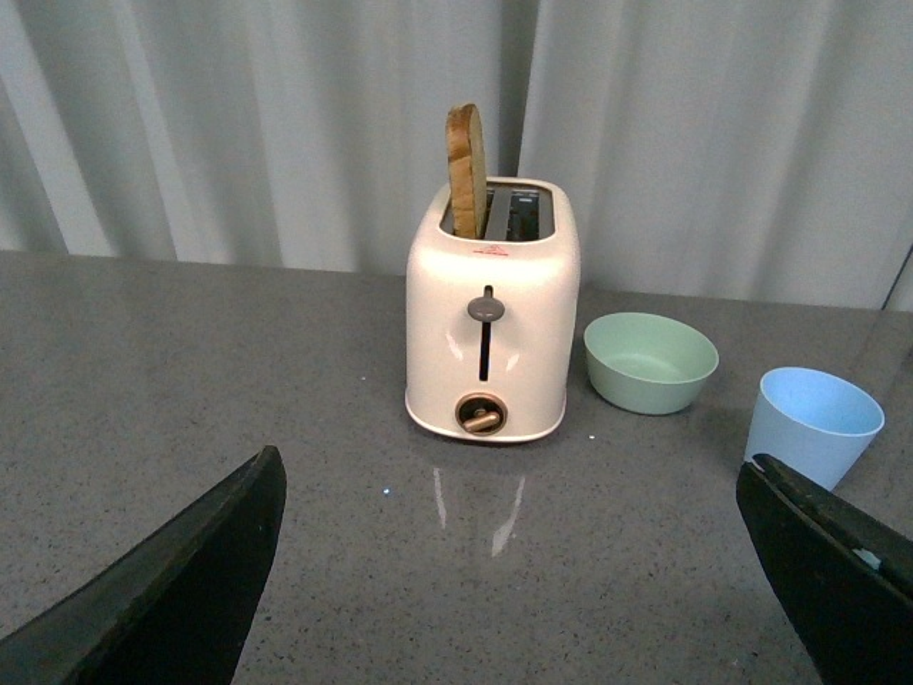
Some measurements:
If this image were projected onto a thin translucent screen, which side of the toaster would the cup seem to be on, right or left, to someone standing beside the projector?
right
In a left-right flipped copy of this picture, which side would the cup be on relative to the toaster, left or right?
left
